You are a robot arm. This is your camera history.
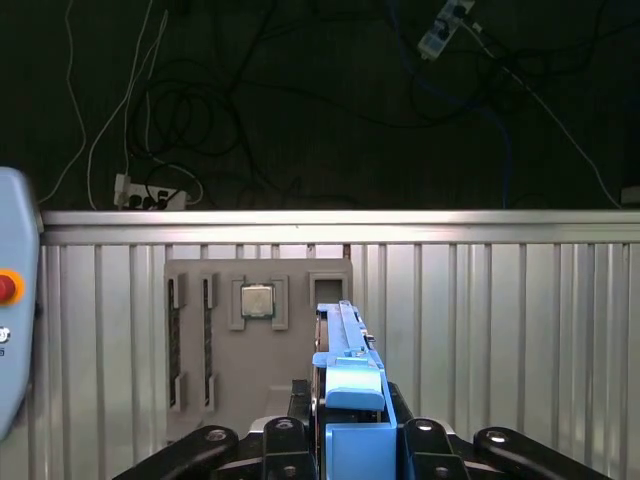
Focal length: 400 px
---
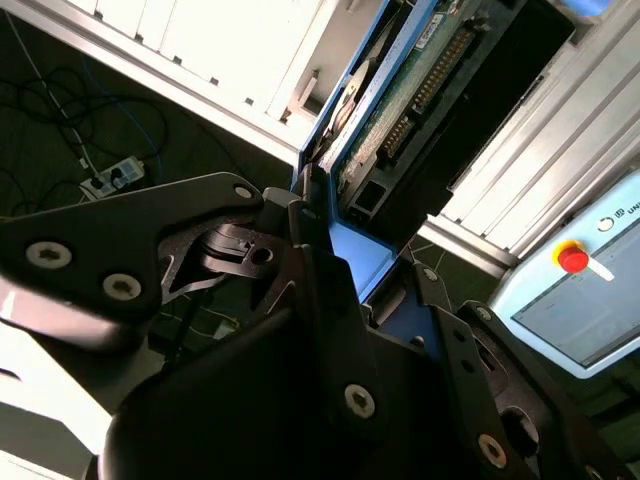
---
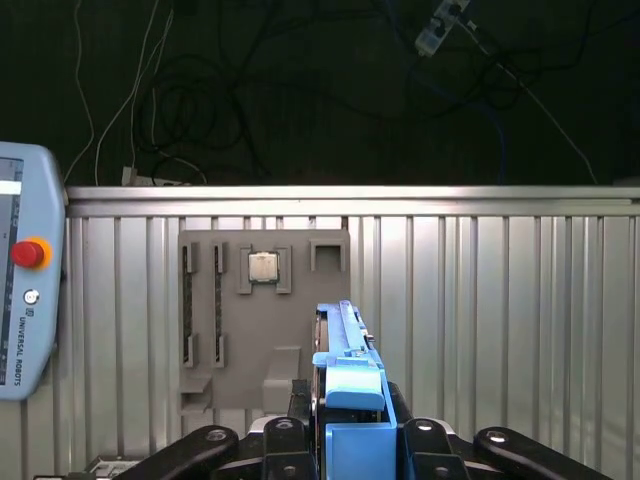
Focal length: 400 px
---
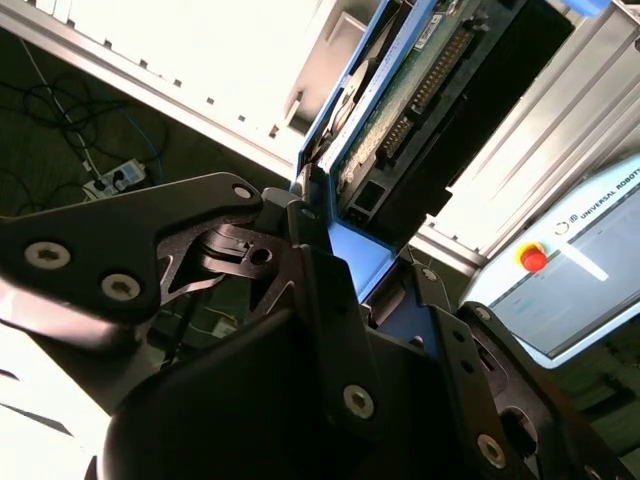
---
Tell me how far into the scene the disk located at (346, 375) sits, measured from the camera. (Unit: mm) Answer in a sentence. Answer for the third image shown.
The disk located at (346, 375) sits about 130 millimetres away.
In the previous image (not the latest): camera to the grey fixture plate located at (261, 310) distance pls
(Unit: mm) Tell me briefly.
Roughly 476 millimetres from the viewpoint.
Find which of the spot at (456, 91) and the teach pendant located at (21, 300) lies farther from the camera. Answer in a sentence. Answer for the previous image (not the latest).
The more distant is the spot at (456, 91).
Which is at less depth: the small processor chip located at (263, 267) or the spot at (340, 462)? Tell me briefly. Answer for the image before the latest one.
The spot at (340, 462), it seems.
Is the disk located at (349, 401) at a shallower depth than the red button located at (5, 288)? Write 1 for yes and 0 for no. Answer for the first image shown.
1
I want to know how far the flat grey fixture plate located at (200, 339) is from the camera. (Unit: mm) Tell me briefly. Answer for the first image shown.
Roughly 433 millimetres from the viewpoint.
